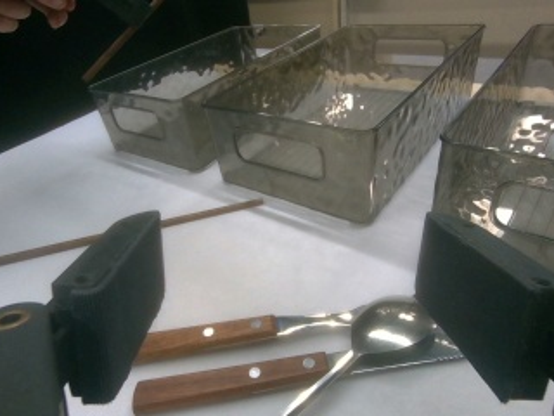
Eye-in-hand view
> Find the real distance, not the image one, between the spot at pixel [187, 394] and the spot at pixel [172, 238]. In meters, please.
Just about 0.141 meters.
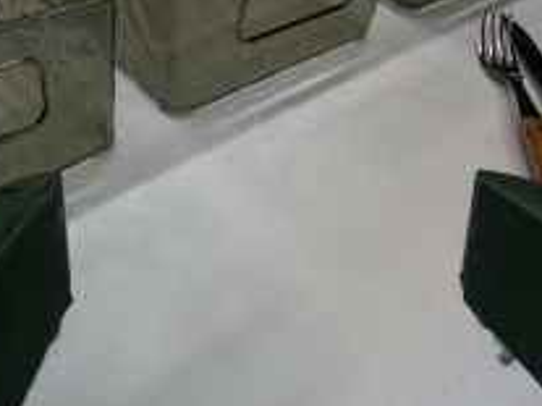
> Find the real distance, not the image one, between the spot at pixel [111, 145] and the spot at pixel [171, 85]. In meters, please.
Just about 0.039 meters.
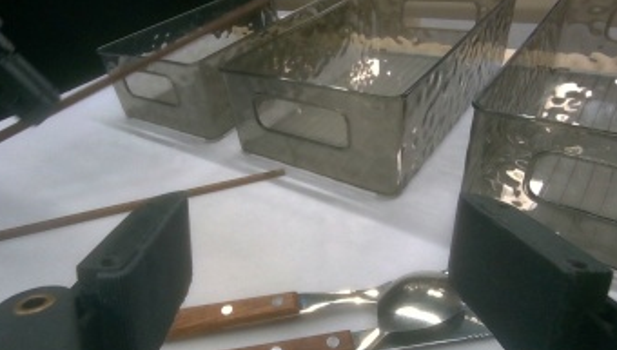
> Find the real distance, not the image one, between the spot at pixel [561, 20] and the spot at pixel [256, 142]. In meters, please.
Just about 0.290 meters.
